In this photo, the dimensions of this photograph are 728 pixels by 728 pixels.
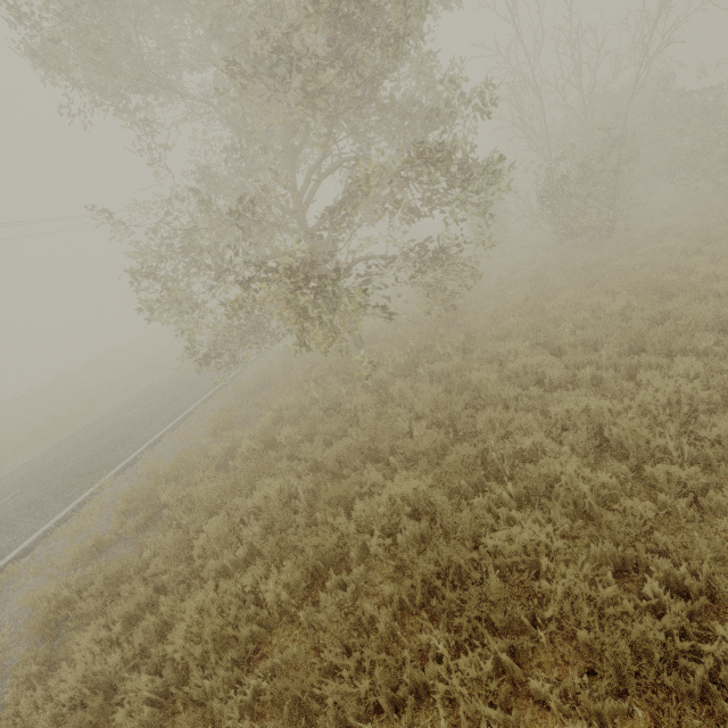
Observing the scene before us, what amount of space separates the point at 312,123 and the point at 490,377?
5984 mm

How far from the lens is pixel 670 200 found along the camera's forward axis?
54.3 ft

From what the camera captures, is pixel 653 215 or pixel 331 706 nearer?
pixel 331 706

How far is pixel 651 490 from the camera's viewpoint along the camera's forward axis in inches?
176

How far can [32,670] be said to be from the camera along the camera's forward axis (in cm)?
473

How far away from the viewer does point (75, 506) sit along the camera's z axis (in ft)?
29.3

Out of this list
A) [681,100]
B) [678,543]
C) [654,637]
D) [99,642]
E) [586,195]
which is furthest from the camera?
[681,100]

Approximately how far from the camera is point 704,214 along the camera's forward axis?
13.6 metres

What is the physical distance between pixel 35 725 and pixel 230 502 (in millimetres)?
3333

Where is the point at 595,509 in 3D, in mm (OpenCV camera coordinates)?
(2750, 1723, 4324)

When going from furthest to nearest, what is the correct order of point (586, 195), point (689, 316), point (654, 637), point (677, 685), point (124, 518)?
1. point (586, 195)
2. point (124, 518)
3. point (689, 316)
4. point (654, 637)
5. point (677, 685)

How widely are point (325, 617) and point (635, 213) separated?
20.1 metres

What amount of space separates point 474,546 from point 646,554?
1.77m

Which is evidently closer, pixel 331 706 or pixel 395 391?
pixel 331 706

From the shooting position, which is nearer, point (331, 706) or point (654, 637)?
point (654, 637)

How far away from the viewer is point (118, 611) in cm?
505

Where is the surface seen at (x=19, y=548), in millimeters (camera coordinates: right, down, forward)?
(-7452, 4003, 7883)

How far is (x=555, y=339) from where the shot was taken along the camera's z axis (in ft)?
26.5

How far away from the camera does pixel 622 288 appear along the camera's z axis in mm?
9172

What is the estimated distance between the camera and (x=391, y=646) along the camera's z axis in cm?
386

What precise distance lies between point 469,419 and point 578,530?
9.37 ft

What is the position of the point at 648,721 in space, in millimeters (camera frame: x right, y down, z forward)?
(2162, 2714, 2762)

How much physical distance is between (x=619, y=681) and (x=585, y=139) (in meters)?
16.1
